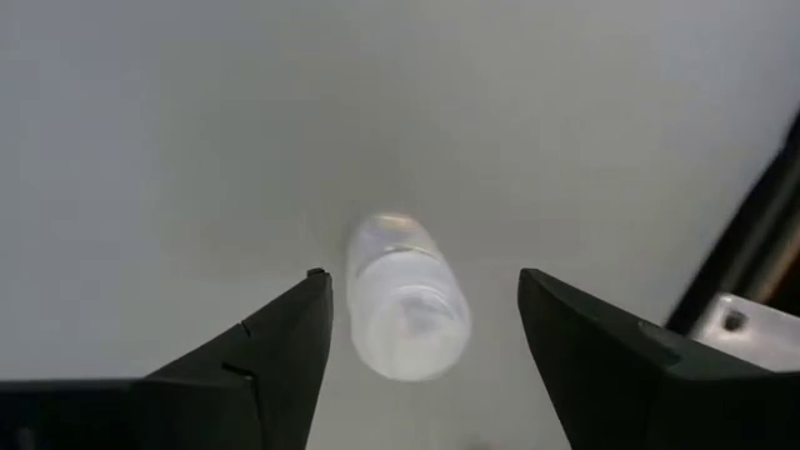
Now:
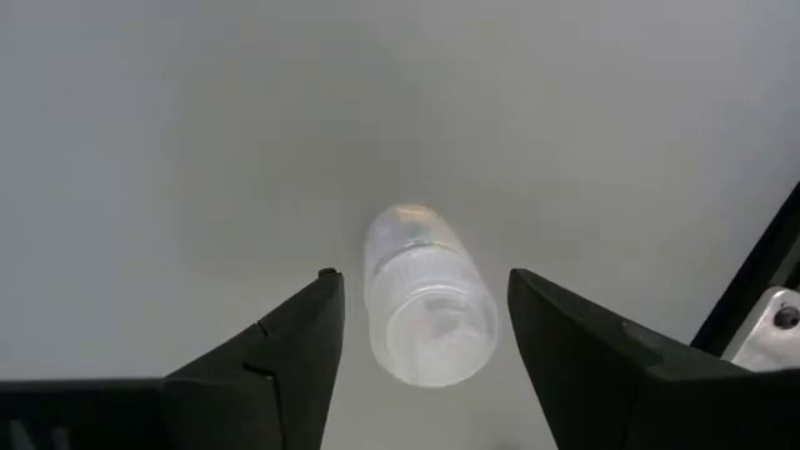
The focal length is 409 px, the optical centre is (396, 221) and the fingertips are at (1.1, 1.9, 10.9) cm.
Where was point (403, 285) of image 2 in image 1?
[383, 286]
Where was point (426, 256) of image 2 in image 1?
[406, 260]
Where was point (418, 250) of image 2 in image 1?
[397, 254]
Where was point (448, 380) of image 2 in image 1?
[424, 375]
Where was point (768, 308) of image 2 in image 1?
[717, 312]
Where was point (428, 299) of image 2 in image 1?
[406, 299]
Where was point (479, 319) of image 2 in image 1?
[453, 318]
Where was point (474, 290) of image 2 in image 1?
[449, 291]
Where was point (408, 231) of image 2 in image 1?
[389, 237]
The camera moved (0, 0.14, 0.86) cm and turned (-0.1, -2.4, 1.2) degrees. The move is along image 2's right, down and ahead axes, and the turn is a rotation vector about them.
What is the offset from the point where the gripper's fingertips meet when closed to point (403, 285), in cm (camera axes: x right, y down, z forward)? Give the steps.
Match in image 1: (383, 286)
Lens distortion: small
Corrected for the turn = (383, 286) rotated by (0.1, 2.4, -1.2) degrees = (401, 285)
Shift in x = 401 - 403 = -2 px, too small to triangulate
Estimated depth ~ 9.7 cm
Right of the camera = (x - centre x) * depth / focal length = (403 - 396) * 9.7 / 409 = 0.2 cm
Down from the camera = (y - centre y) * depth / focal length = (285 - 221) * 9.7 / 409 = 1.5 cm
Offset = (right, down, depth) - fingertips = (0.2, 1.5, 9.7) - (1.1, 1.9, 10.9) = (-0.9, -0.4, -1.2) cm
Is that point where the fingertips would close? yes
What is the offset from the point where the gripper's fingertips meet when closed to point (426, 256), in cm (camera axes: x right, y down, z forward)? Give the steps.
Match in image 1: (406, 260)
Lens distortion: small
Corrected for the turn = (406, 260) rotated by (0.1, 2.4, -1.2) degrees = (424, 259)
Shift in y = 259 - 256 = 3 px, too small to triangulate
Estimated depth ~ 10.3 cm
Right of the camera = (x - centre x) * depth / focal length = (426 - 396) * 10.3 / 409 = 0.8 cm
Down from the camera = (y - centre y) * depth / focal length = (256 - 221) * 10.3 / 409 = 0.9 cm
Offset = (right, down, depth) - fingertips = (0.8, 0.9, 10.3) - (1.1, 1.9, 10.9) = (-0.3, -1.0, -0.6) cm
Is that point where the fingertips would close? maybe
